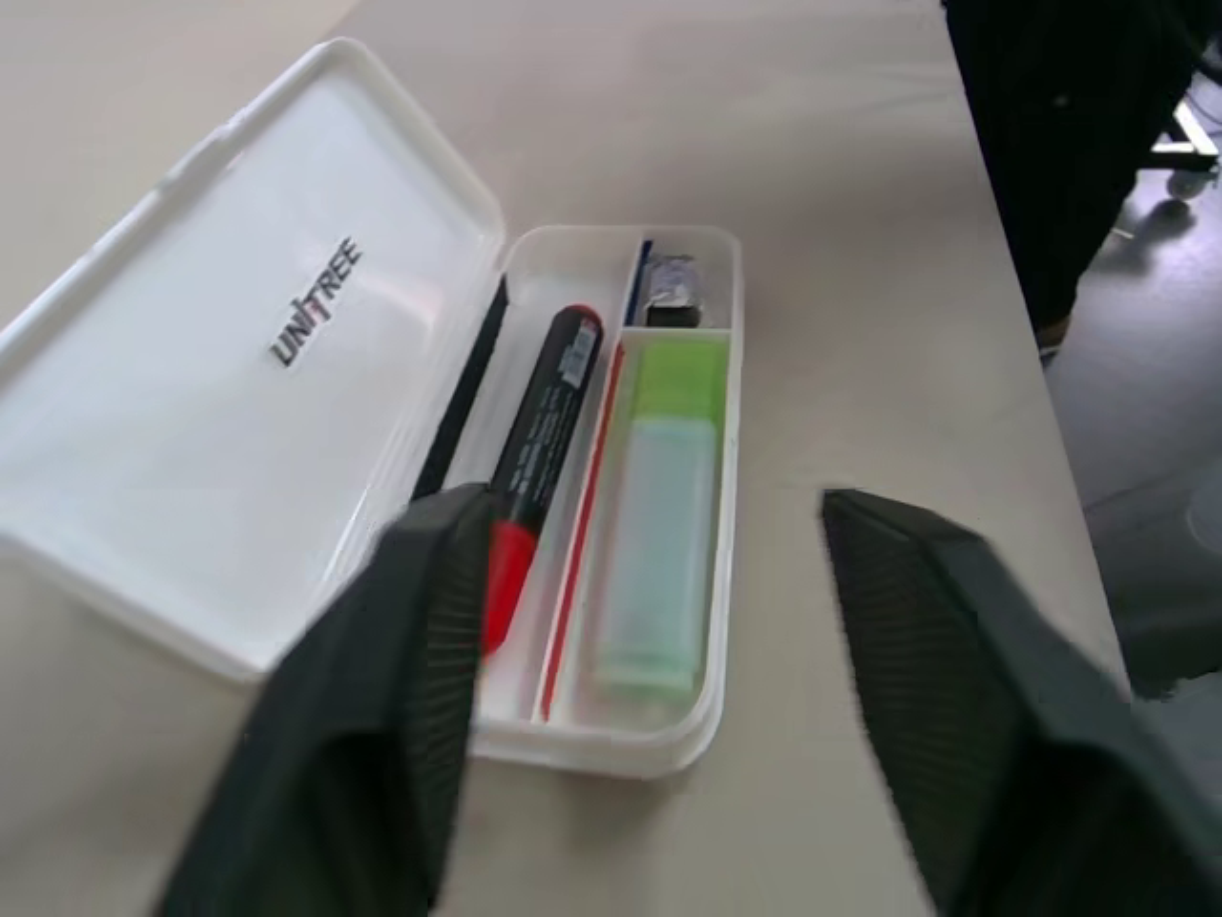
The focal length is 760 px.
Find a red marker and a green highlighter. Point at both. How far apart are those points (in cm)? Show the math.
Red marker: pixel (541, 434), depth: about 21.0 cm
Green highlighter: pixel (655, 593), depth: about 18.4 cm
Difference across the image: about 5.0 cm
Depth difference = 21.0 - 18.4 = 2.6 cm
Straight-line distance = sqrt(difference across the image^2 + depth difference^2) = sqrt(5.0^2 + 2.6^2) = 5.6 cm
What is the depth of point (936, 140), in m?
0.345
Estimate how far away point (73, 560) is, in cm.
13.8
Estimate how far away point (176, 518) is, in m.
0.158
